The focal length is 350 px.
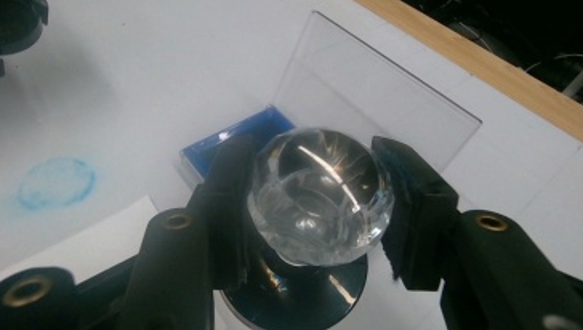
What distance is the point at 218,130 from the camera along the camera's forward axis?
28.7cm

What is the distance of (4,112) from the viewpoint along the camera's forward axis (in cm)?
27.2

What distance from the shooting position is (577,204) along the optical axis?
0.281m

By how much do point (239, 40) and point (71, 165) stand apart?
20.7 centimetres

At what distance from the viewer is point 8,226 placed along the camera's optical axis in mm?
217

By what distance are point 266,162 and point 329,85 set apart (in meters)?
0.173

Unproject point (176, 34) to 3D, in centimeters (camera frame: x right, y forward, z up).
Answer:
(-12.2, 36.3, 13.9)

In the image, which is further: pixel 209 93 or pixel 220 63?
pixel 220 63

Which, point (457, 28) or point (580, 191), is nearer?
point (580, 191)

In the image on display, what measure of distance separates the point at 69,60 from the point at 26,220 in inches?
6.75

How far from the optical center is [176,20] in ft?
1.245

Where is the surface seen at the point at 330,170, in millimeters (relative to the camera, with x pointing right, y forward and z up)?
(10, 89, -1)

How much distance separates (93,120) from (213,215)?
0.250m

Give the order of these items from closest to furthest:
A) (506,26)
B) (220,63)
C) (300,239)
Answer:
(300,239) < (220,63) < (506,26)

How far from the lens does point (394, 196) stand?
88mm

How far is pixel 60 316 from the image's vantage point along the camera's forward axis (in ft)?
0.180

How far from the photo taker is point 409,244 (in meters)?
0.084

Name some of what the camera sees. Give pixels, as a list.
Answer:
- clear faceted stamp [319, 196]
